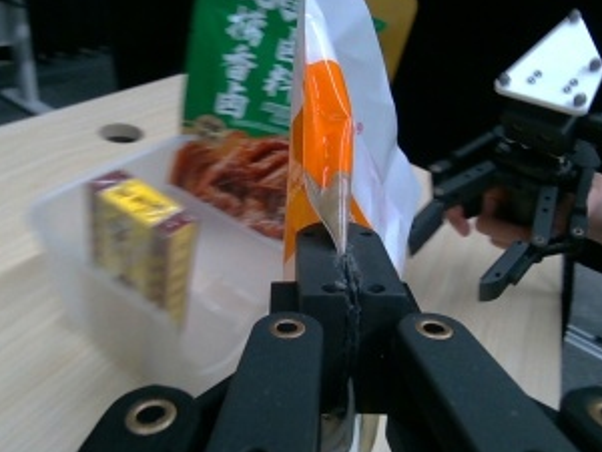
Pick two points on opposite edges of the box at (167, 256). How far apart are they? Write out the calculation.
True size ~ 12.5 cm
Edges: (85, 331), (217, 211)
Apparent size = sqrt((217 - 85)**2 + (331 - 211)**2) = 178 px
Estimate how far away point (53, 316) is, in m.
0.305
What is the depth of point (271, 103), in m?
0.337
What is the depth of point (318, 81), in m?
0.107
